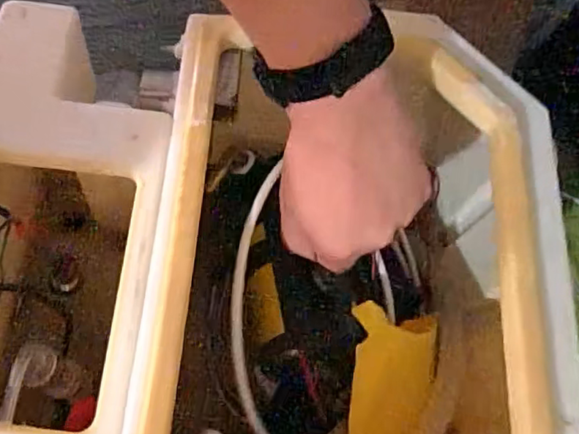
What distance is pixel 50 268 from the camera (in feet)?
1.475

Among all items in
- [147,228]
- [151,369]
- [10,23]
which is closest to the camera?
[151,369]

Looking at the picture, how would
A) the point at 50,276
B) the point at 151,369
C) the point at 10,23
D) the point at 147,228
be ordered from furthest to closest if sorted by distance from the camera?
the point at 50,276 > the point at 10,23 > the point at 147,228 > the point at 151,369

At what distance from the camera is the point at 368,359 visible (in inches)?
14.39

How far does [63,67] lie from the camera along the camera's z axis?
0.355 m

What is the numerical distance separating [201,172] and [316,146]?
0.068 meters

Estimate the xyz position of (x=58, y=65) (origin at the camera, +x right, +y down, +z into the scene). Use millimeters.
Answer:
(-149, -98, 355)

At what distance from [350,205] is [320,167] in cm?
2.8

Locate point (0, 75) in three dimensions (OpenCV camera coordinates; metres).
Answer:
(-0.184, -0.090, 0.346)

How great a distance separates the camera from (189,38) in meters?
0.376

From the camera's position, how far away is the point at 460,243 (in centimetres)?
49.5

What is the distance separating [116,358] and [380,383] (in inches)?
6.68

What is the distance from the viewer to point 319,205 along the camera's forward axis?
343mm

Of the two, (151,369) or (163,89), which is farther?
(163,89)

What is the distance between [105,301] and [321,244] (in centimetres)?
20.8

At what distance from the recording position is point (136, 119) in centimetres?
34.9

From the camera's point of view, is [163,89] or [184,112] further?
[163,89]

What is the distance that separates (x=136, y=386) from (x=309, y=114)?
0.176 metres

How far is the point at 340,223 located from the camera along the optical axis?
340mm

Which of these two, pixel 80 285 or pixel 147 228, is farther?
pixel 80 285

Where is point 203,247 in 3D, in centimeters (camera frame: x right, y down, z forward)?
(-6.0, 2.1, 39.5)

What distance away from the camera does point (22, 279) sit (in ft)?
1.439

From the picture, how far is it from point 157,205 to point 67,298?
174 mm
